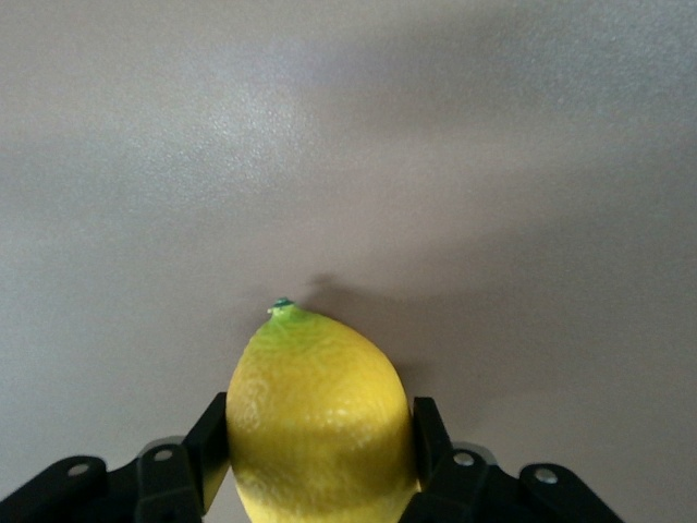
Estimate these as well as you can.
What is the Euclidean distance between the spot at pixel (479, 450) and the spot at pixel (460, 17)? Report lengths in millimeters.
About 127 mm.
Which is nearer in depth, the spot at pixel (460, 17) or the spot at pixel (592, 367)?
The spot at pixel (460, 17).
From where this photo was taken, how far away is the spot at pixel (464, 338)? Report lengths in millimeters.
About 164 mm.
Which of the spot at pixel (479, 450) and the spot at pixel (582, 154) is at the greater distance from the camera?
The spot at pixel (582, 154).
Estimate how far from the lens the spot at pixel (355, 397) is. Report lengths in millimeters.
About 127 mm.
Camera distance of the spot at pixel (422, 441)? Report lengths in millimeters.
About 132 mm.
